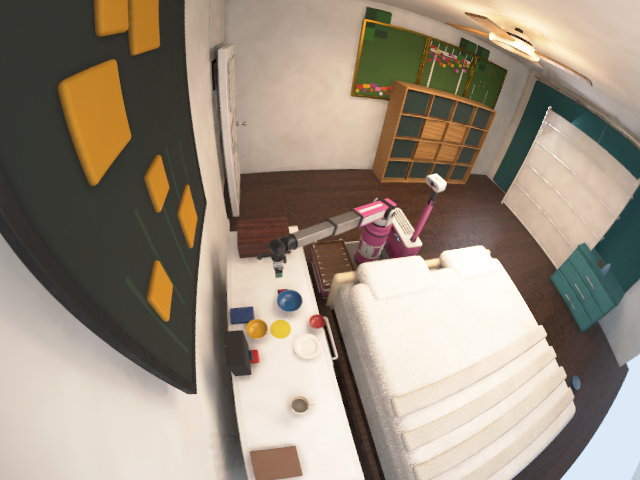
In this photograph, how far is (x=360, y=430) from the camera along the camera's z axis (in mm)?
1440

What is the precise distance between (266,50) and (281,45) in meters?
0.196

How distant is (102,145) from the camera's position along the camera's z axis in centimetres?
29.4

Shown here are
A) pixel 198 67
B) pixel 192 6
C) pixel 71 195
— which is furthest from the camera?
pixel 198 67

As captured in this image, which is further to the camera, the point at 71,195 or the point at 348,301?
the point at 348,301

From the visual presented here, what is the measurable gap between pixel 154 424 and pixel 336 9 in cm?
385.2

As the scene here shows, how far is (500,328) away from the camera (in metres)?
1.557

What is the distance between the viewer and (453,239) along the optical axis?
3.253 m

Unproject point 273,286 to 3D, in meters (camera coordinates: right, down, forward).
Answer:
(-0.291, 0.291, 1.570)

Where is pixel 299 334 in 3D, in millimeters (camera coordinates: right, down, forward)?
(-115, 529, 1369)

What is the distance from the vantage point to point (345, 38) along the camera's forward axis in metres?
2.584

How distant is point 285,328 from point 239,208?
2207 millimetres

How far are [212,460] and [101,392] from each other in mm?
819

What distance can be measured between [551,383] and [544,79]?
16.645 feet

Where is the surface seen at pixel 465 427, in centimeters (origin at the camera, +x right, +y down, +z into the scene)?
(86.5, 111.5, 106.7)

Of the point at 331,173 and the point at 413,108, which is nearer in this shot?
the point at 413,108

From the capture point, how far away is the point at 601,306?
6.301 feet

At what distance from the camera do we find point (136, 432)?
37.2 cm

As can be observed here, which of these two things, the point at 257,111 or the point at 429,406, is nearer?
the point at 429,406

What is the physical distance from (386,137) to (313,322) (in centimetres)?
315.8

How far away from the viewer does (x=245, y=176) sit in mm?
3726

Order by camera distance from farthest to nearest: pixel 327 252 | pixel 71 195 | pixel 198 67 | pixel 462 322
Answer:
pixel 327 252 → pixel 462 322 → pixel 198 67 → pixel 71 195

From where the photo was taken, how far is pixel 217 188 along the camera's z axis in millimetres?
2275
